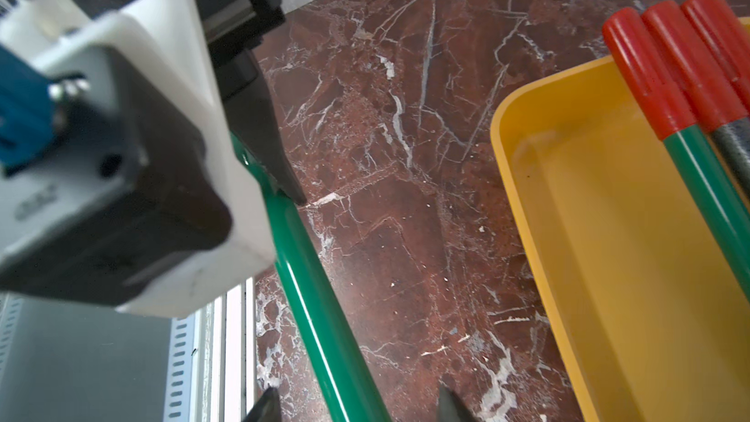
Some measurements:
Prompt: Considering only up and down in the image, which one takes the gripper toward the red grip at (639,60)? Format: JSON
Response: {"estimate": "up"}

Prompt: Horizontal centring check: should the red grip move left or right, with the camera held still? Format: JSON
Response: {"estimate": "left"}

